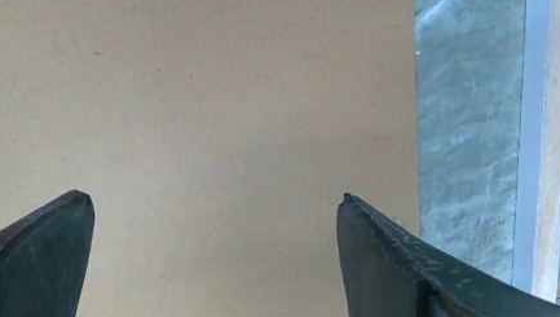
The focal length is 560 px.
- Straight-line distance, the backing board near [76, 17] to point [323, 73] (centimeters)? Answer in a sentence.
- Taking depth into account, the backing board near [76, 17] and point [323, 73] are 12.2 centimeters apart.
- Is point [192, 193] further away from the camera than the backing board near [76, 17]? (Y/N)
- Y
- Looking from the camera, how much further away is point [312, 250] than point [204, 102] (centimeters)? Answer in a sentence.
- Taking point [204, 102] as the reference, point [312, 250] is farther away by 4.4 centimeters.
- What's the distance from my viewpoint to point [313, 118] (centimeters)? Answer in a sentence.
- The depth of point [313, 118] is 28.9 centimeters.
